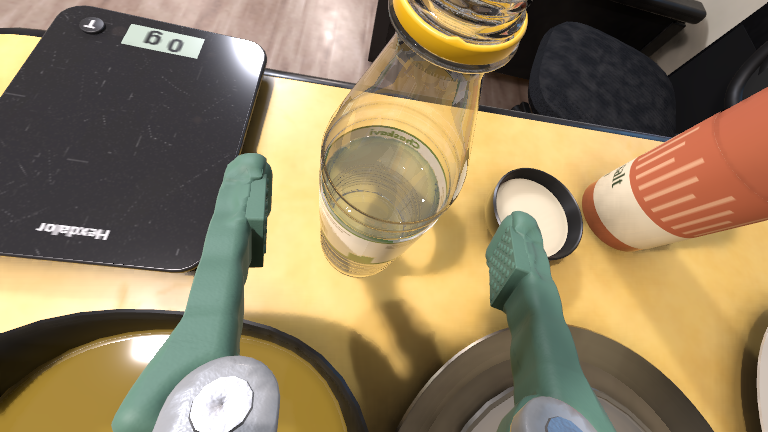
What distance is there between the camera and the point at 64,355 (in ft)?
0.519

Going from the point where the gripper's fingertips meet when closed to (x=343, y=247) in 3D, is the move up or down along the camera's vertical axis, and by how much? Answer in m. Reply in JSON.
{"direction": "down", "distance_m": 0.020}

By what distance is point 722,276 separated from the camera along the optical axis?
31.5 centimetres

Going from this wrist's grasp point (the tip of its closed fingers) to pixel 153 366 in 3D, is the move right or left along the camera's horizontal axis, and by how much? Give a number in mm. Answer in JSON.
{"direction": "left", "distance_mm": 43}

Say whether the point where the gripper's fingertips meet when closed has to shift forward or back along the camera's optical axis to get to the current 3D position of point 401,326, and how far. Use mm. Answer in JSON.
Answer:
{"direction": "forward", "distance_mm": 98}

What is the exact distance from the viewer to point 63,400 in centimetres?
15.2

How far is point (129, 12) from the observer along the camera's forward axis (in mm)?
1174

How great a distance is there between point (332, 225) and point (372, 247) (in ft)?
0.075

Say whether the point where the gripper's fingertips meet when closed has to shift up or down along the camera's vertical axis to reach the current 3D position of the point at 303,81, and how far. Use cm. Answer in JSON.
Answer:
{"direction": "up", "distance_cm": 13.2}

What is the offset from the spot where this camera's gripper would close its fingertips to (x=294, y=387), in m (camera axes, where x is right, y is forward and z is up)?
(-0.054, 0.038, -0.102)

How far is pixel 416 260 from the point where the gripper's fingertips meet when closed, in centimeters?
12.9

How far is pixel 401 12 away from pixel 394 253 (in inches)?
4.65

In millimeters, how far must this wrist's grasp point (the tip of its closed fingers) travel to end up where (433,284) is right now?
136

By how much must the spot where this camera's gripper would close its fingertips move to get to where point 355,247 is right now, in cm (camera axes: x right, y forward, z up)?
(-1.7, 1.8, -1.9)

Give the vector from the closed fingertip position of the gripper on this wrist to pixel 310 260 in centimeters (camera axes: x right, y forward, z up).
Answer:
(-6.1, 10.2, -3.8)

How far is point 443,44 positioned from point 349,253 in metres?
0.125

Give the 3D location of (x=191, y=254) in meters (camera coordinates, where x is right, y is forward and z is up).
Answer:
(-0.133, 0.206, -0.027)

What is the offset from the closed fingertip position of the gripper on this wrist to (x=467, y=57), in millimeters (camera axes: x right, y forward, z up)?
(16, -72, 31)

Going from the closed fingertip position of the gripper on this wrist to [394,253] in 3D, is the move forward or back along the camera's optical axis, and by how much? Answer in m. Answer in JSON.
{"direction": "forward", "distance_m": 0.027}

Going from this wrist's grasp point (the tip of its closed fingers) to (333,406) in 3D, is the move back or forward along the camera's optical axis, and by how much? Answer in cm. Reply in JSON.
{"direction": "forward", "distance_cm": 3.8}
